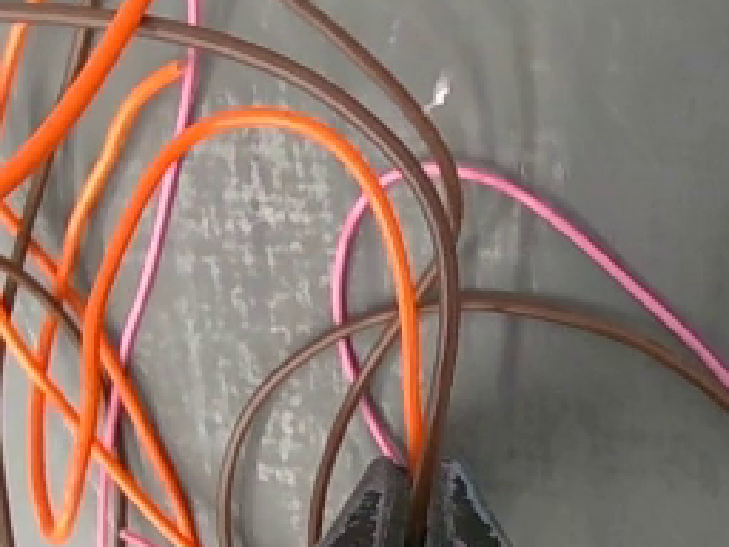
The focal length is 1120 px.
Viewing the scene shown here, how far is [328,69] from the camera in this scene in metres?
0.140

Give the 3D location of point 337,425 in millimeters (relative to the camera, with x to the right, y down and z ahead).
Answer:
(-4, 21, 152)

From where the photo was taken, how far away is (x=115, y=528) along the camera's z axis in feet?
0.574

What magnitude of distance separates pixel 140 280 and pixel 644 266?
0.071 m

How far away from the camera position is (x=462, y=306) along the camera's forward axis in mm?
138

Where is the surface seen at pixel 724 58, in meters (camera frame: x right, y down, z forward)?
(0.040, -0.024, 0.122)

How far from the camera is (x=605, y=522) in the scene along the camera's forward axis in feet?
0.467

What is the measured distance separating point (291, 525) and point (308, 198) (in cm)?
4.9

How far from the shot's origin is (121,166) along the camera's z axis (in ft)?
0.511

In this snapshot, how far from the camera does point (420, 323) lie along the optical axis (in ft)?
0.469

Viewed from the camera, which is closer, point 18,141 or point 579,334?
point 579,334

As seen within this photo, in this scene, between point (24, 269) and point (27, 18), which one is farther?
point (24, 269)

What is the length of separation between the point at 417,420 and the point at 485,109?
39 mm

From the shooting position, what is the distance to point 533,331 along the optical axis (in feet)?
0.457

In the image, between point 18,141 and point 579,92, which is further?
point 18,141

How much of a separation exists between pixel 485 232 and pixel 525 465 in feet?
0.104

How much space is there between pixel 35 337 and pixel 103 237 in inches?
0.83

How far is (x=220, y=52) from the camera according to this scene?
0.134 meters

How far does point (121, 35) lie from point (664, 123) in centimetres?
6.1

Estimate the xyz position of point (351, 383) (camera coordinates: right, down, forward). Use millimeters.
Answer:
(-2, 15, 151)

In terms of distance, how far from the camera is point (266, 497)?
0.531ft
